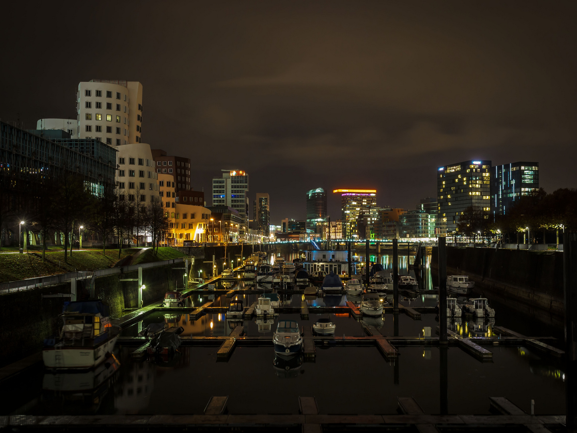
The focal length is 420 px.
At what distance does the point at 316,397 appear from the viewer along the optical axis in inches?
862

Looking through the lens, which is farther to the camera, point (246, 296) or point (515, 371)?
point (246, 296)

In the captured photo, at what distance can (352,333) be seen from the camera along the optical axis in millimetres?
37547

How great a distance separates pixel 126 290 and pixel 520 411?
38269mm

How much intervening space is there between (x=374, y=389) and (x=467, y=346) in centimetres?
1066

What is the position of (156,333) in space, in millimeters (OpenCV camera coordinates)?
(-10144, 9022, 32738)

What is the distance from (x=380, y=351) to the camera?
30.0 meters

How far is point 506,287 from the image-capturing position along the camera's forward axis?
6044cm

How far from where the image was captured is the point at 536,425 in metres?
17.0

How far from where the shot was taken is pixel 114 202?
7816 centimetres

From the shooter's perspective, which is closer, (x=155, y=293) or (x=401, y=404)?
(x=401, y=404)

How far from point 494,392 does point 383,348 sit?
27.7ft

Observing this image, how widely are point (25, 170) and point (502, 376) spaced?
223 ft

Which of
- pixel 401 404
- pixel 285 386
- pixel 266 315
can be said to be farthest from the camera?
pixel 266 315

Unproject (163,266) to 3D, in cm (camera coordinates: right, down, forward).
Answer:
(-1710, 689, 5816)

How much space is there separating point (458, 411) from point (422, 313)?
27743 millimetres

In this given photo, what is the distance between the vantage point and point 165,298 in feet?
157

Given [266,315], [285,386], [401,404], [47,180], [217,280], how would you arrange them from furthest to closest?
[217,280] → [47,180] → [266,315] → [285,386] → [401,404]

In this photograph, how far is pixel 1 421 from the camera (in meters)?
18.0

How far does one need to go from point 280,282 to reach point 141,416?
5152cm

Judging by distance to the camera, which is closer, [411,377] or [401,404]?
[401,404]

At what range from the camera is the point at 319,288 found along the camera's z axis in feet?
217

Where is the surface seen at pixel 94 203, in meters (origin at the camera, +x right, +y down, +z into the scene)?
(-25.24, -1.73, 55.55)
